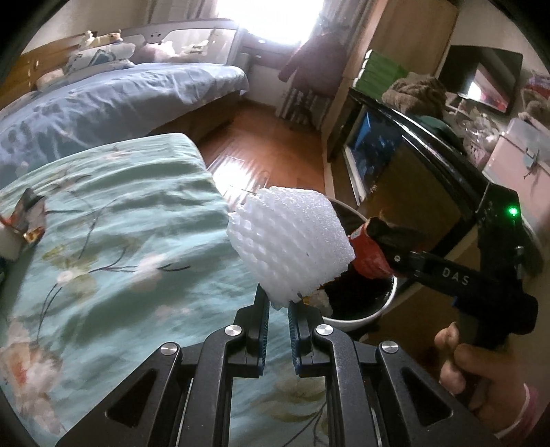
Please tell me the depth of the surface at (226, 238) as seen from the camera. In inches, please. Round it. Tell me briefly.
Roughly 7 inches from the viewpoint.

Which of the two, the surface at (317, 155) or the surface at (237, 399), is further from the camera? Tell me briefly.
The surface at (317, 155) is the farther one.

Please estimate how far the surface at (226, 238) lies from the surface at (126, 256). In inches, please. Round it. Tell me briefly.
They're about 4 inches apart.

